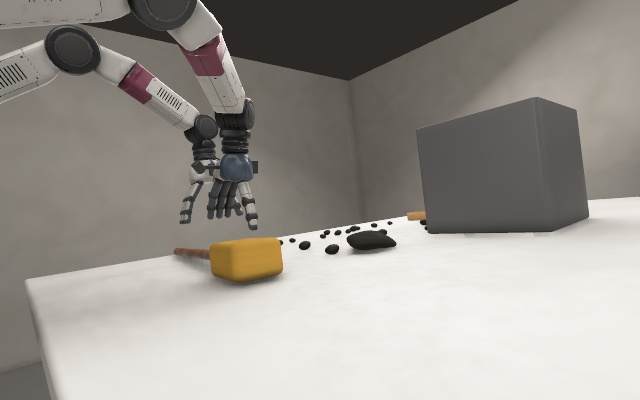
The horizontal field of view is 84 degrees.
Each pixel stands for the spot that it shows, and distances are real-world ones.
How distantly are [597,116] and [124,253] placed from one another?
400.8 cm

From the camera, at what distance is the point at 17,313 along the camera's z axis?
248.9 centimetres

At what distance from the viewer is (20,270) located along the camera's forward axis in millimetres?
2518

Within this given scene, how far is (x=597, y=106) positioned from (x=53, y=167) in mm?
4272

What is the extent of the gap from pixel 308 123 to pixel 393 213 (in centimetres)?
153.6

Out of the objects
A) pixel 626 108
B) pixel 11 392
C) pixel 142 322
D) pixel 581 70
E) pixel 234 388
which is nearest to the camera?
pixel 234 388

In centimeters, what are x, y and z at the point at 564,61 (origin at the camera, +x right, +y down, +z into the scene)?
(206.8, -117.1, 302.7)

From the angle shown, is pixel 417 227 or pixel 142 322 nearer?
pixel 142 322

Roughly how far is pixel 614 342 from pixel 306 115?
13.912 ft

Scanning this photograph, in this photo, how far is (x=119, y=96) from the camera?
302.6cm

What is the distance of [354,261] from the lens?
85.8 cm

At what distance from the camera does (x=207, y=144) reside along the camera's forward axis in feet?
3.13

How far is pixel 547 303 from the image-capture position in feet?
1.36

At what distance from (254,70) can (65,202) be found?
223.8 cm

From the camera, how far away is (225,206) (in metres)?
0.89

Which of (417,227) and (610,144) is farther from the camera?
(610,144)

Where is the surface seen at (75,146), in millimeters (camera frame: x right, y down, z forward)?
(-1908, -417, 2792)

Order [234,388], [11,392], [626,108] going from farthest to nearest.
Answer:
1. [626,108]
2. [11,392]
3. [234,388]

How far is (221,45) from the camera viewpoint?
2.050ft

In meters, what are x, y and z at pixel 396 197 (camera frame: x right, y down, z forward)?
(0.948, -0.031, 4.435)

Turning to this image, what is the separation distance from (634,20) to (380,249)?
122.82 inches

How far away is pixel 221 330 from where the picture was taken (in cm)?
44.4

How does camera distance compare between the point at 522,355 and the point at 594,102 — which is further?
the point at 594,102
